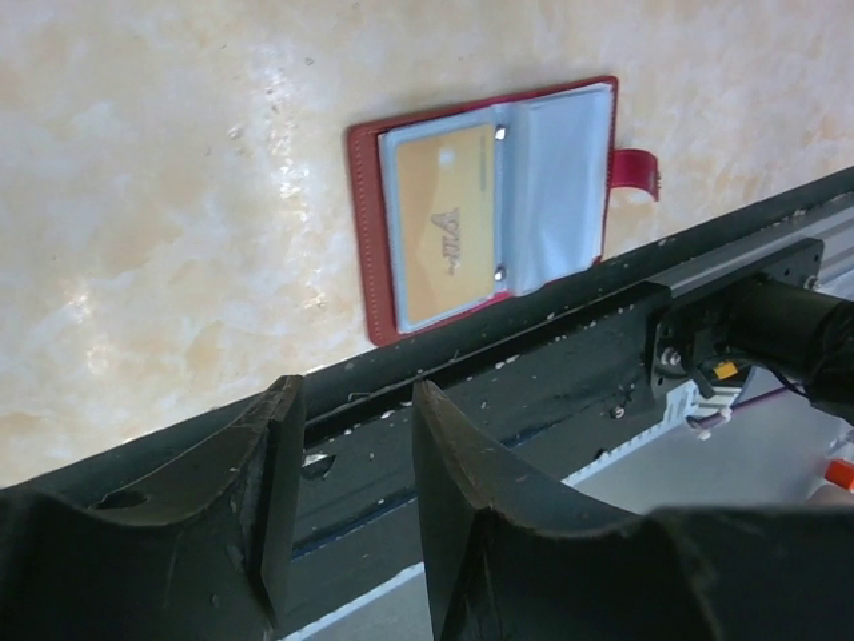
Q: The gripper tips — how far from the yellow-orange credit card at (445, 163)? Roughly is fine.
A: Around 6 inches, I'd say.
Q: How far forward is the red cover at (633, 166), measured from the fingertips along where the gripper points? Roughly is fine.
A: About 7 inches.
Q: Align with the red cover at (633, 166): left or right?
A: Looks like right.
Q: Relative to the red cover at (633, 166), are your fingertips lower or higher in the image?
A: In the image, the fingertips appear lower than the red cover at (633, 166).
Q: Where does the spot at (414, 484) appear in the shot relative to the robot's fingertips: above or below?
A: In the shot, the spot at (414, 484) is below the robot's fingertips.
